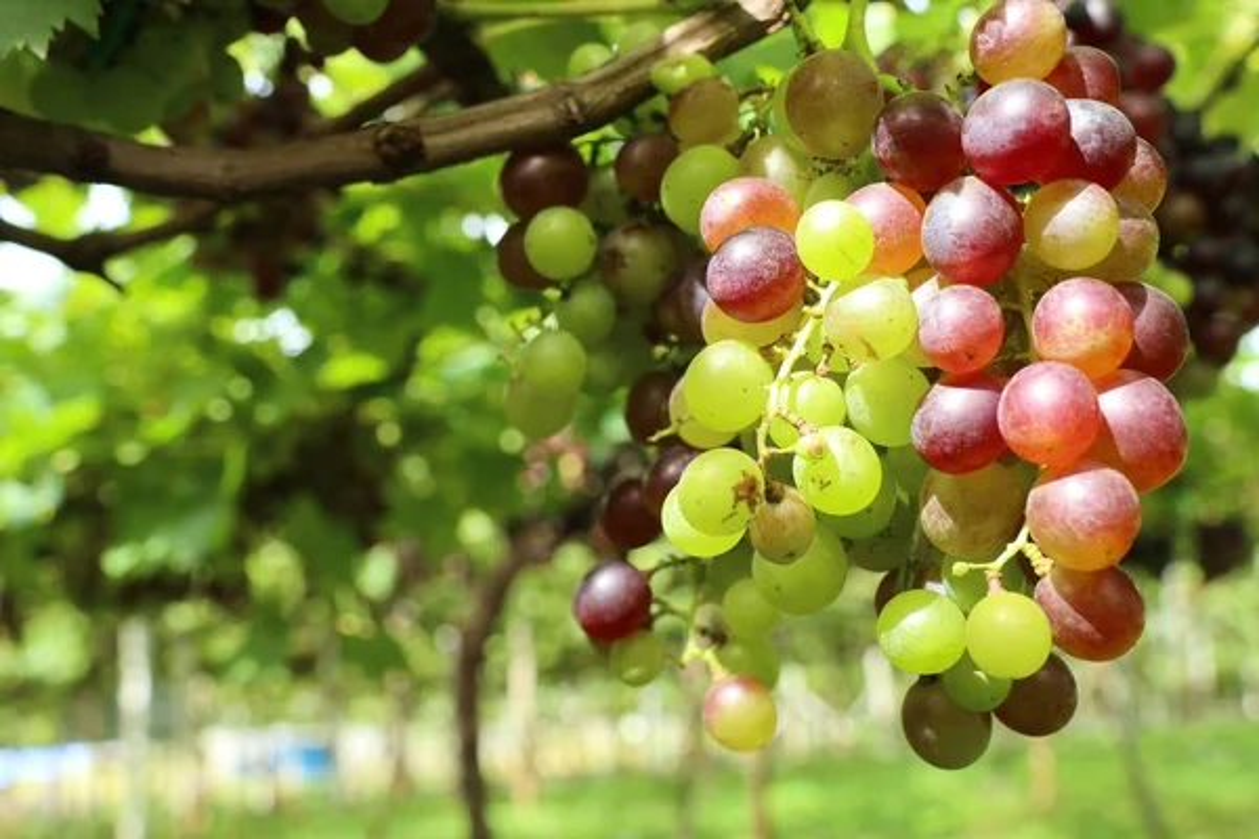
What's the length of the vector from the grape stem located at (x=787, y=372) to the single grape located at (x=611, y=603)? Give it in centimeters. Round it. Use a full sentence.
The direct distance between the grape stem located at (x=787, y=372) and the single grape located at (x=611, y=603) works out to 9 cm.
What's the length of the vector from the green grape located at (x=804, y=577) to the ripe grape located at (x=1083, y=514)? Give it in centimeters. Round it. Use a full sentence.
The direct distance between the green grape located at (x=804, y=577) and the ripe grape located at (x=1083, y=514) works out to 8 cm.
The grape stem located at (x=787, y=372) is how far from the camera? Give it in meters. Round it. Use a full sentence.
The estimated depth of the grape stem located at (x=787, y=372) from the camera is 0.37 m.
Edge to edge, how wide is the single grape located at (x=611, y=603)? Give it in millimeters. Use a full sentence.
To grasp the single grape located at (x=611, y=603), the gripper must open about 17 mm.
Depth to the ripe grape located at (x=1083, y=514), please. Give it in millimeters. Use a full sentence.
The ripe grape located at (x=1083, y=514) has a depth from the camera of 332 mm.
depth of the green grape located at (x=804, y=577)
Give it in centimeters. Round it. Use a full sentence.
The depth of the green grape located at (x=804, y=577) is 40 cm.
